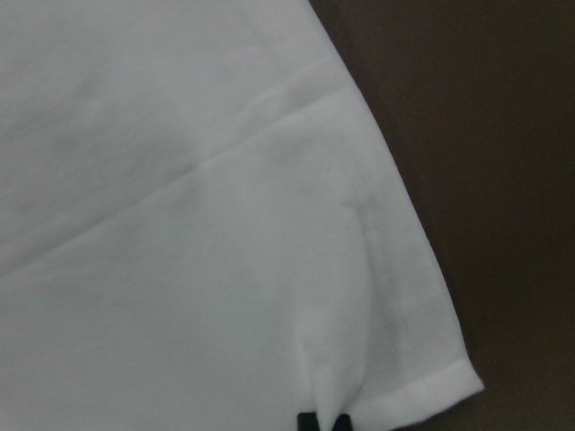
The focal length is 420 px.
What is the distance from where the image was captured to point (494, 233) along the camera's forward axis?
162 millimetres

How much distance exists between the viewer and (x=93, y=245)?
15.2 centimetres

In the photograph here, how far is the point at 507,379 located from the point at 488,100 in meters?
0.109

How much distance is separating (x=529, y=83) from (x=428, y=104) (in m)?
0.043

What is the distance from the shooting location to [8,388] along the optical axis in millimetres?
148

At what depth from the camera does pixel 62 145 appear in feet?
0.501

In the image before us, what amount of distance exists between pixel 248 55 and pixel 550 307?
0.153 meters

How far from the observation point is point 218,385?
0.155 metres

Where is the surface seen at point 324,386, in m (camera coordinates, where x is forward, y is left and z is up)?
(0.153, -0.013, -0.063)

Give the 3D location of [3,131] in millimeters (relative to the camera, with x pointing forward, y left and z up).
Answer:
(151, 104, 30)

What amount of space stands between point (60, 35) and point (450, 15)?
0.495ft

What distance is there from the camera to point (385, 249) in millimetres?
159

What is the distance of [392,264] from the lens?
159 millimetres

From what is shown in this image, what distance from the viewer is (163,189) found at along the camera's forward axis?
155mm

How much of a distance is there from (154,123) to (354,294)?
0.098 metres

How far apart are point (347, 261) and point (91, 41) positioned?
12.6cm

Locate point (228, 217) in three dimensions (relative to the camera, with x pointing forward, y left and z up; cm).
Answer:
(15.8, 2.3, -0.1)

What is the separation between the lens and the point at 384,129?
6.38 inches
